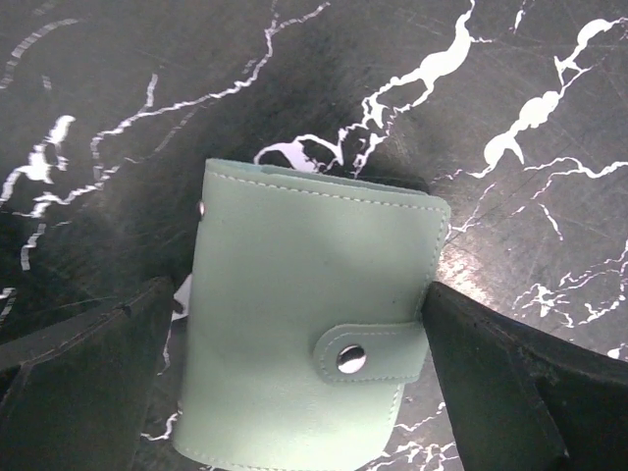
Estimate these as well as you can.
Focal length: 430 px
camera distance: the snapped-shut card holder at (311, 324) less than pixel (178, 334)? Yep
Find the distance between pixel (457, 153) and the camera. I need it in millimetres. ~139 millimetres
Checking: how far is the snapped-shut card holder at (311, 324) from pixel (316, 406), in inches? ~1.1 inches
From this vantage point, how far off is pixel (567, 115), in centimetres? ~13.6 centimetres
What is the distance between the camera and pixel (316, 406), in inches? ~5.4 inches
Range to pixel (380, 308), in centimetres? ~13.2 centimetres
